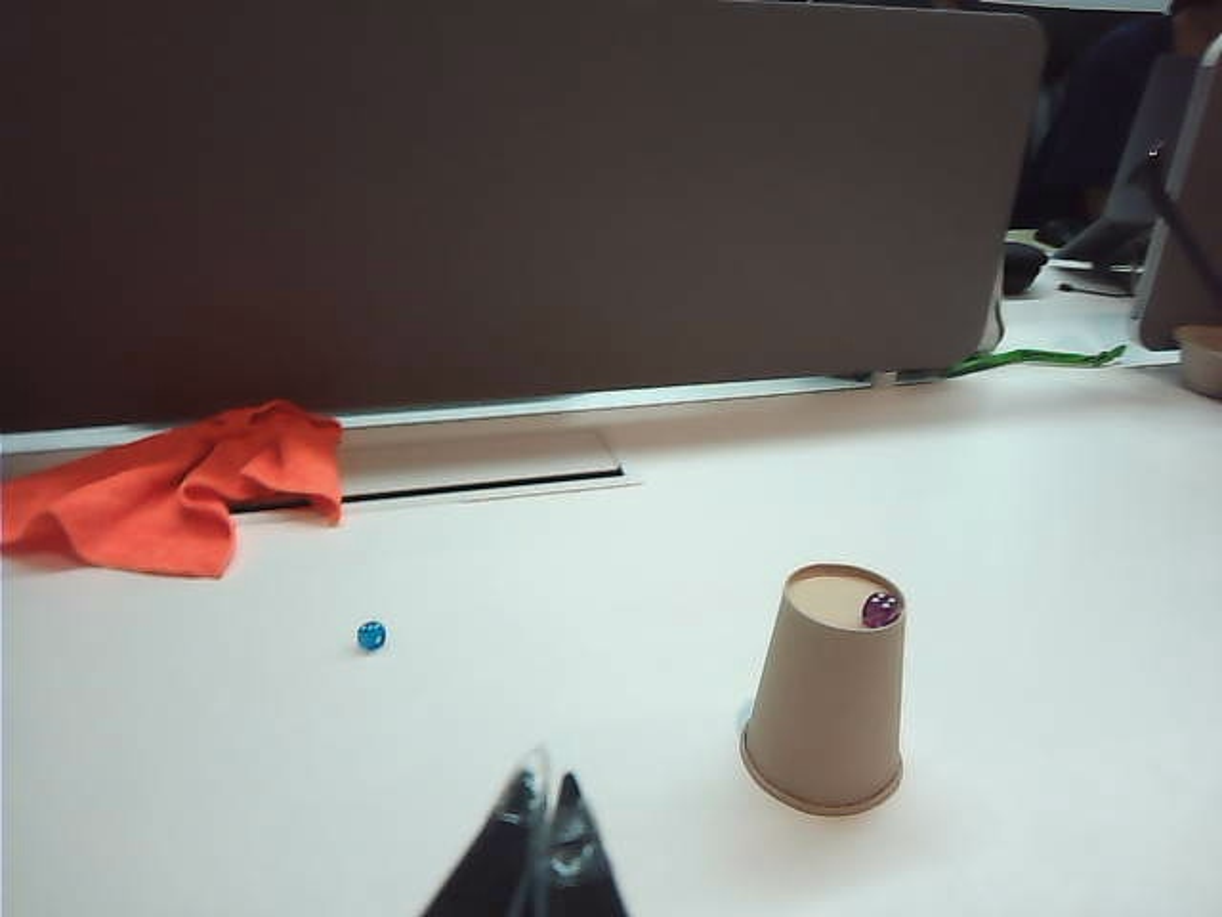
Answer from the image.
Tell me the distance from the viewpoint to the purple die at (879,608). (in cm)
about 36.8 centimeters
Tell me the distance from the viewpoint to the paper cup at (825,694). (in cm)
about 37.2 centimeters
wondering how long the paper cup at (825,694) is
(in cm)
about 11.1 centimeters
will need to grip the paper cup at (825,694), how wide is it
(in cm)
about 6.3 centimeters
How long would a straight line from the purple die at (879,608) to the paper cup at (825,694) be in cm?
about 4.4 centimeters
